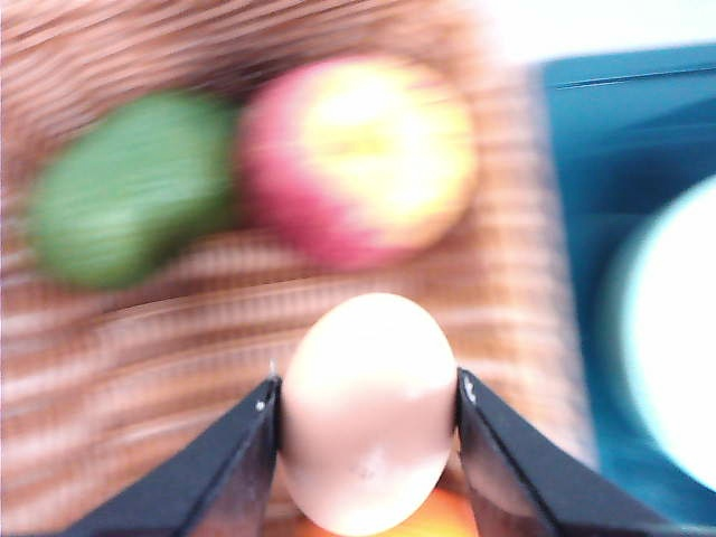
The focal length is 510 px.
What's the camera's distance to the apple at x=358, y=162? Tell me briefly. Looks like 15.5 centimeters.
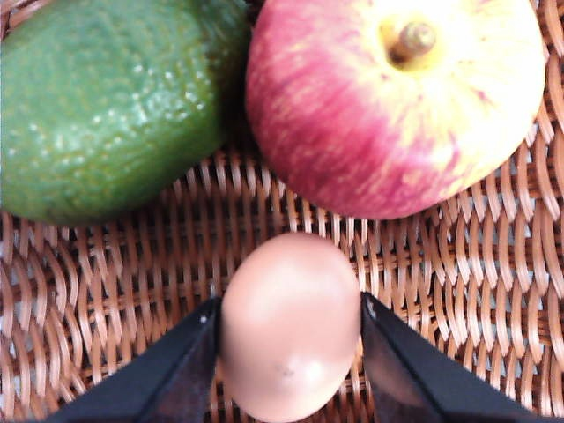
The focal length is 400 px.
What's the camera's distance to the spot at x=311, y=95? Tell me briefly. Looks like 8.0 centimeters.
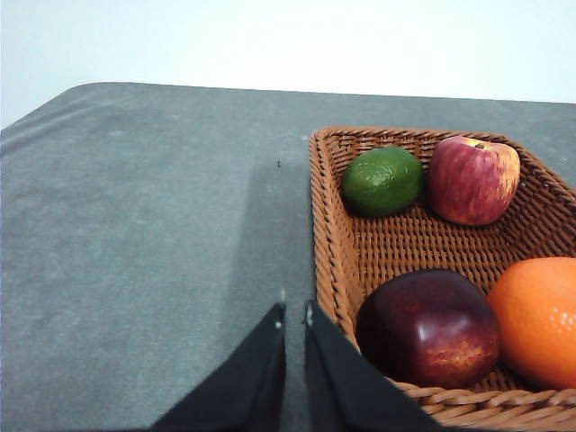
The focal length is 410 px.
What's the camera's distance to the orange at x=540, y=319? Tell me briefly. Looks like 20.1 centimeters.
